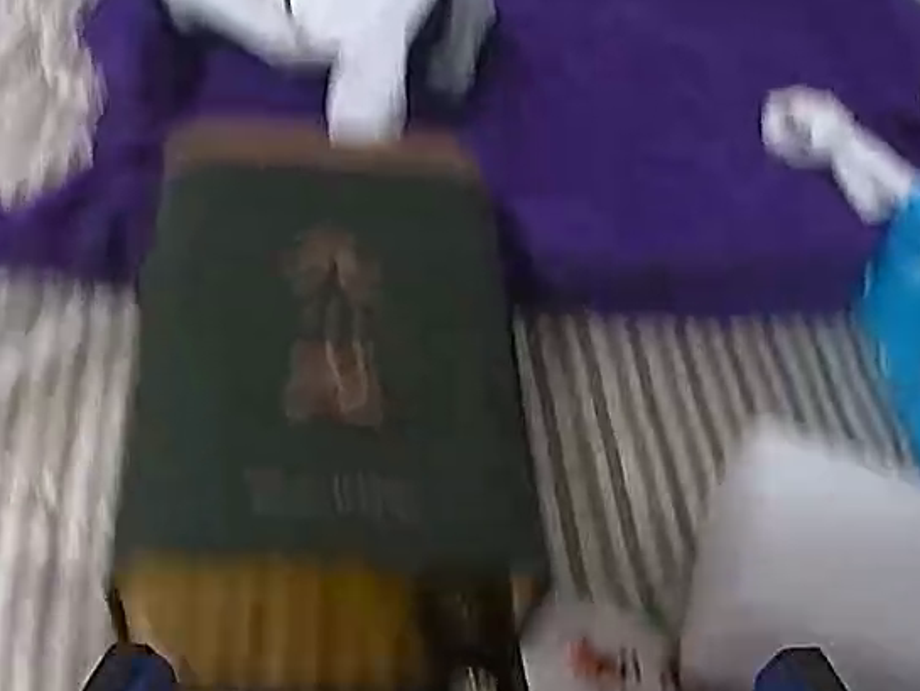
- Give the dark green book's coordinates in the camera frame, in centimetres, with axes x right, y down, z forward.
= (-2.5, 0.9, 18.7)
